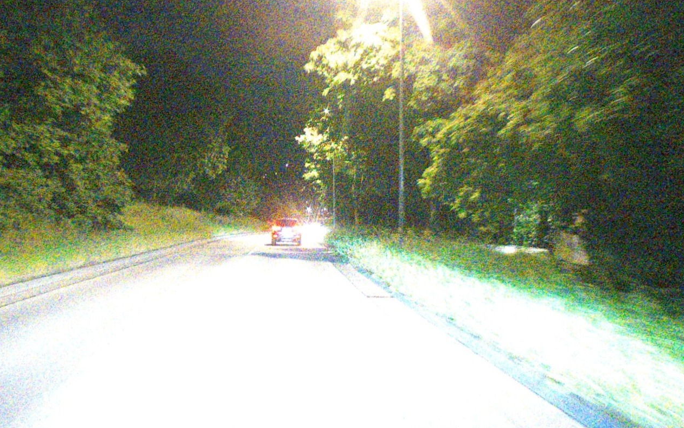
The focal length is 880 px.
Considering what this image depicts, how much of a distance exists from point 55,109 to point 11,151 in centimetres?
159

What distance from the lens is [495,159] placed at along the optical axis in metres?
13.7

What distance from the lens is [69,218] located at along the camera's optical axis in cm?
2774

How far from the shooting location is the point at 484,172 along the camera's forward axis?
44.0 feet

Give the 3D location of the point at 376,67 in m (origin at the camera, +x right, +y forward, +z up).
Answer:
(0.97, 25.33, 4.00)

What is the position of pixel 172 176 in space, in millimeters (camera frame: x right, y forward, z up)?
(-11168, 57111, 2351)

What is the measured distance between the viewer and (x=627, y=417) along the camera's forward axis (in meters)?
6.39

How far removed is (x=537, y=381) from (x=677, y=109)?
2750 mm

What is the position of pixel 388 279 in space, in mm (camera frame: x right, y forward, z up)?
(1044, 19672, -1405)

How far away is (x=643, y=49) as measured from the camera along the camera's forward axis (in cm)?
877

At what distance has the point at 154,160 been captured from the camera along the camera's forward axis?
5191cm

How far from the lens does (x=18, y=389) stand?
756 cm

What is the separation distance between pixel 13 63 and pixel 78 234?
466 centimetres

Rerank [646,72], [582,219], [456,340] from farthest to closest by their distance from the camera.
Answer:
[582,219] → [456,340] → [646,72]

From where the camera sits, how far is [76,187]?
28.5 metres

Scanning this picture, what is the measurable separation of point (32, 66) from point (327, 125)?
26.8m

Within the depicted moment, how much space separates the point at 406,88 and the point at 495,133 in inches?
610

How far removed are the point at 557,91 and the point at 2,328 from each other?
7787 mm

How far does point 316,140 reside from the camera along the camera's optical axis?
54.4 metres

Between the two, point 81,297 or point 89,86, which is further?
point 89,86

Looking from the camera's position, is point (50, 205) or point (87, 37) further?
point (50, 205)

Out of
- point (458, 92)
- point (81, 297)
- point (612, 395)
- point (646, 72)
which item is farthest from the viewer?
point (458, 92)

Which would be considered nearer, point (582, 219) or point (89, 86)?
point (582, 219)
